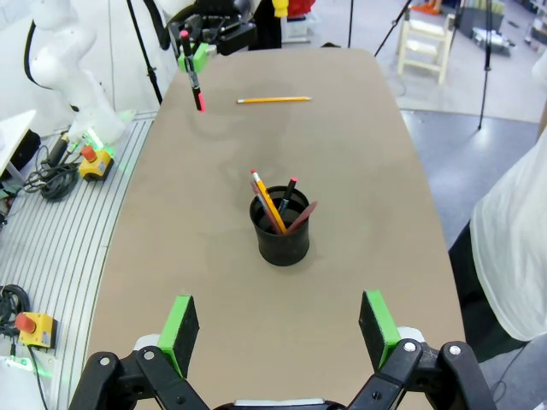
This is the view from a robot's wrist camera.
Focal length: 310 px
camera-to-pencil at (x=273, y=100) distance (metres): 0.718
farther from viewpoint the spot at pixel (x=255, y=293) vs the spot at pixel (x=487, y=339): spot at pixel (x=487, y=339)
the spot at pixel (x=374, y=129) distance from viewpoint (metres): 0.641
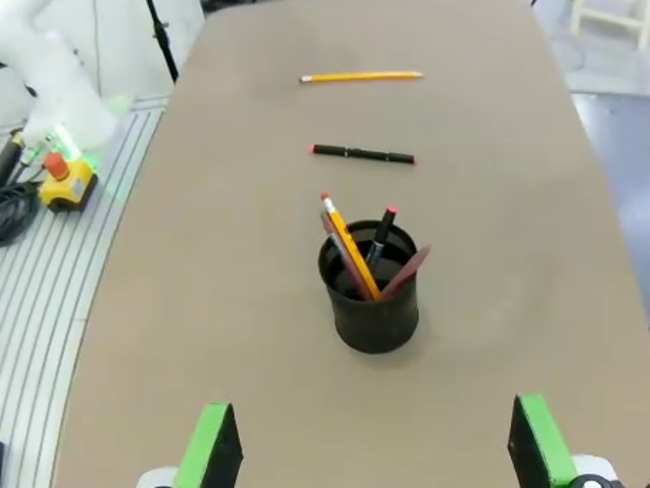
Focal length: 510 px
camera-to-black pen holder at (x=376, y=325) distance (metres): 0.431
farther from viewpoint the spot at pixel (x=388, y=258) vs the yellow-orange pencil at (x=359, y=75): yellow-orange pencil at (x=359, y=75)
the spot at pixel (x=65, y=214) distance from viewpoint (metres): 0.848
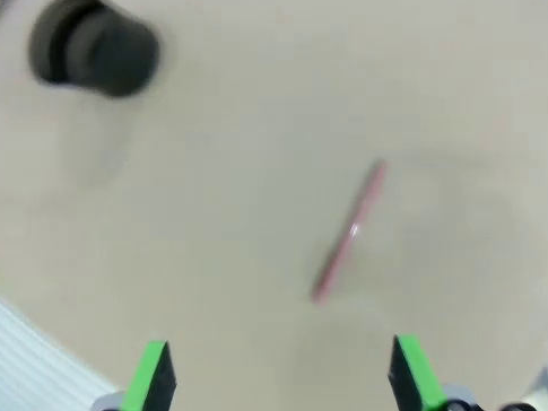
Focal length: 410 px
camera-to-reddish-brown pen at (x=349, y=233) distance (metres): 0.358
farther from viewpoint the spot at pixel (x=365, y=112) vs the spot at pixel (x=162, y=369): spot at pixel (x=365, y=112)
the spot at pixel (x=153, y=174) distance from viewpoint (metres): 0.382
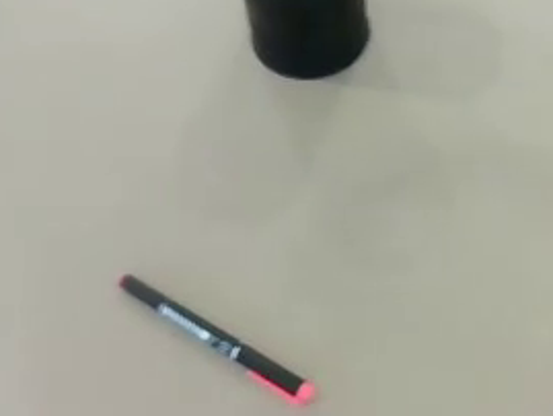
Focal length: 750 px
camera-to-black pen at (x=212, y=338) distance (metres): 0.420
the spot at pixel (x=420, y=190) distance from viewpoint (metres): 0.452
